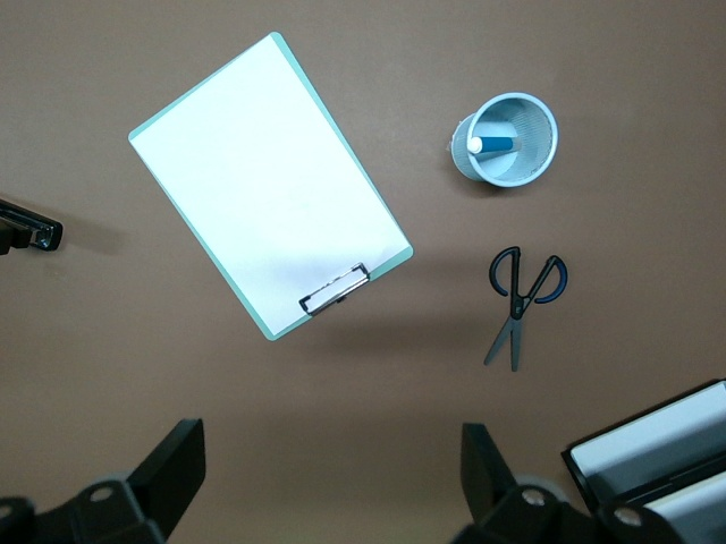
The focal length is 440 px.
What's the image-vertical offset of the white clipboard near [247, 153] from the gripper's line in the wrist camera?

up by 162 mm

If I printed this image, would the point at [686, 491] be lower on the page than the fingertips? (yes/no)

yes

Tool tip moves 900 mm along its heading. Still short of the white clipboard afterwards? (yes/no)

no

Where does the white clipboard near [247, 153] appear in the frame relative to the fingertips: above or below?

above

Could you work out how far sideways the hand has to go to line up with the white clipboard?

left by 128 mm

